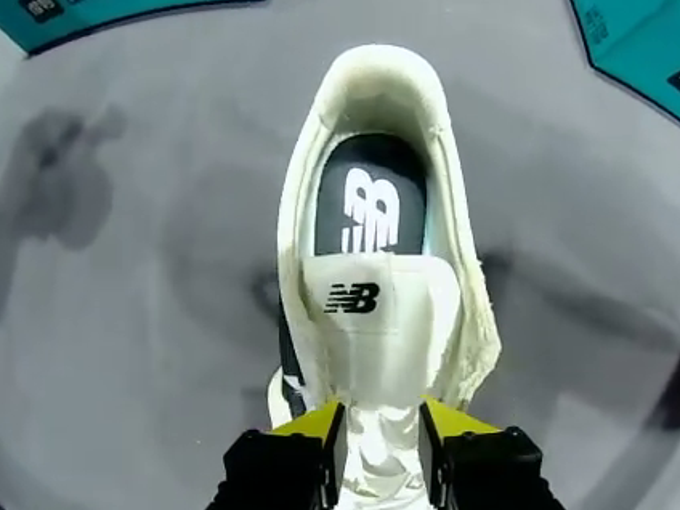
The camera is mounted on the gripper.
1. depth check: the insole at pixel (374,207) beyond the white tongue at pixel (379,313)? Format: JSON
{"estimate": true}
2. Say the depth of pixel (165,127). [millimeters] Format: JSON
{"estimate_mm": 227}
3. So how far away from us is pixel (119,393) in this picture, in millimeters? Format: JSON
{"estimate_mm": 207}
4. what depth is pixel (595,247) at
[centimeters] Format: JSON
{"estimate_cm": 21.6}
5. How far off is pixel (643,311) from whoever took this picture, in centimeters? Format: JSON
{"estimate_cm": 20.9}
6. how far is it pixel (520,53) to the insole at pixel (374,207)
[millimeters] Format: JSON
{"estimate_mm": 221}
